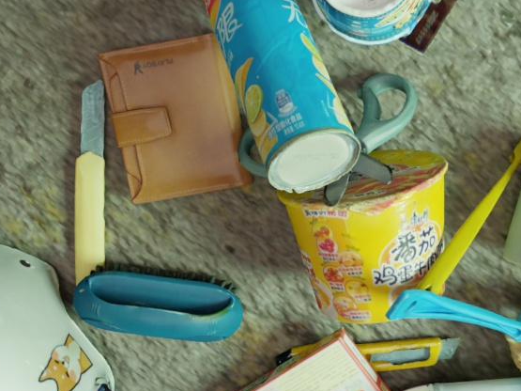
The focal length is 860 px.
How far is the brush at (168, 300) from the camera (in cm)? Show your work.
Edge pixels: (73, 295), (243, 316)
Physical span across the line of sight ≈ 14.7 cm
Span in pixels = sqrt((243 - 73)^2 + (316 - 295)^2) = 171 px
Depth = focal length * physical span / span in pixels = 860 * 14.7 / 171 = 73.9 cm
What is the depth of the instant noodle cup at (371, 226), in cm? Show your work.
Edge pixels: (375, 151), (375, 324)
Physical span across the line of sight ≈ 14.1 cm
Span in pixels = 324 - 151 = 173 px
Depth = focal length * physical span / span in pixels = 860 * 14.1 / 173 = 70.1 cm
